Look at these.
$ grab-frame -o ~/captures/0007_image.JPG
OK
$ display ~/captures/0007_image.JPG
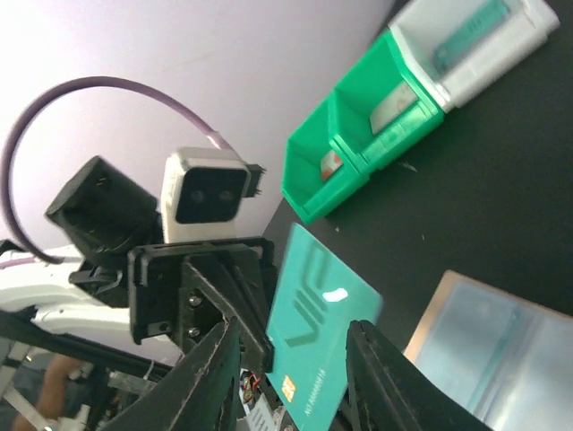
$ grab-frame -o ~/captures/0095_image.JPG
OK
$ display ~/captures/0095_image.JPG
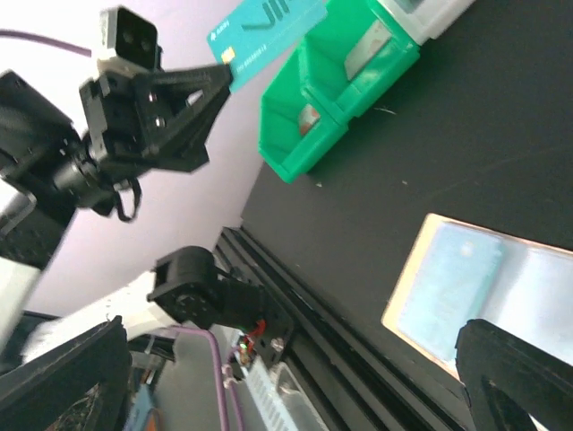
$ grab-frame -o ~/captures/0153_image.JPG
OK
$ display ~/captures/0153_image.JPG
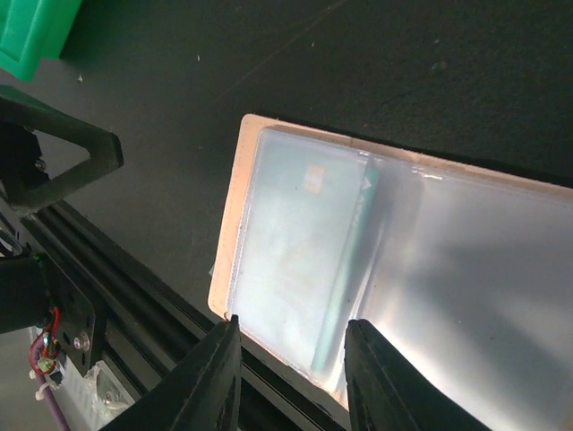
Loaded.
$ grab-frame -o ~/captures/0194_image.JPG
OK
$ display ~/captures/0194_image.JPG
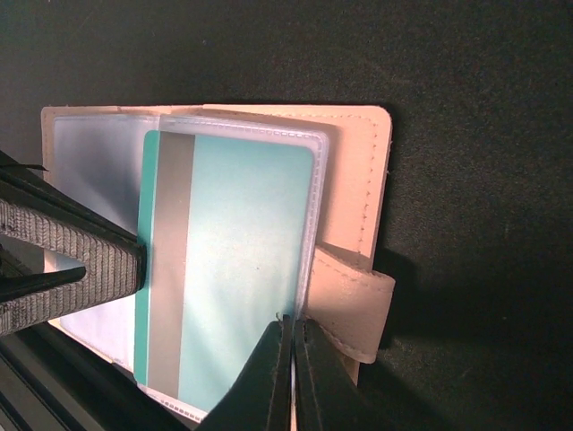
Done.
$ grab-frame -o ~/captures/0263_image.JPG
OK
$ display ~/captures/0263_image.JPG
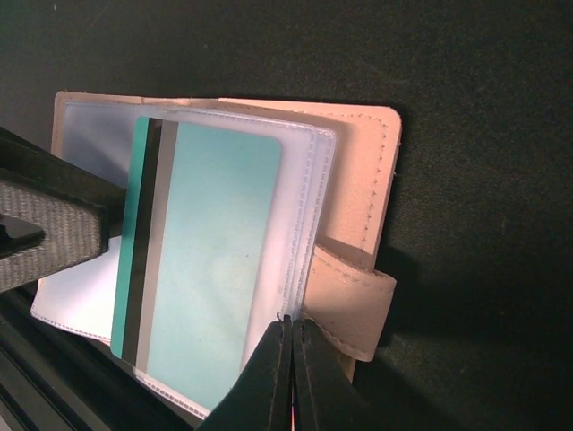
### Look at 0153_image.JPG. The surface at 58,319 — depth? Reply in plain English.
Judging by eye, the surface at 58,319 is 29.8 centimeters from the camera.

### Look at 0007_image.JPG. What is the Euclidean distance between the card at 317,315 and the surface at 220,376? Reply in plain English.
The segment joining the card at 317,315 and the surface at 220,376 has a length of 7.3 centimeters.

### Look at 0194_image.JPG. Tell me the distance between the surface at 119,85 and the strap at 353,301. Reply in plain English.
The estimated distance from the strap at 353,301 to the surface at 119,85 is 12.7 centimeters.

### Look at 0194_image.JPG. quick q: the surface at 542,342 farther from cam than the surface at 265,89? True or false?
false

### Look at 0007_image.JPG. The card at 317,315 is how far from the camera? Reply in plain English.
The photo places the card at 317,315 at a depth of 14.2 centimeters.

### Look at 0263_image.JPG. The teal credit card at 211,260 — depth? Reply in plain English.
In camera coordinates, the teal credit card at 211,260 has a depth of 10.5 centimeters.

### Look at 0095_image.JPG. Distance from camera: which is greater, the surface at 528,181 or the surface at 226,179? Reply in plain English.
For the surface at 528,181 versus the surface at 226,179, the deeper object is the surface at 226,179.

